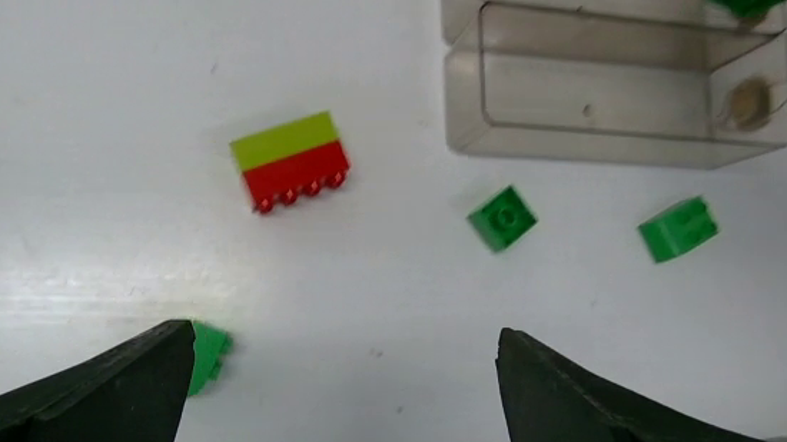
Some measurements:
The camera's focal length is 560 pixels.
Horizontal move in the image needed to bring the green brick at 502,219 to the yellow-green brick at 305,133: left.
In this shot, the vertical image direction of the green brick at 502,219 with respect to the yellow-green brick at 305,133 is down.
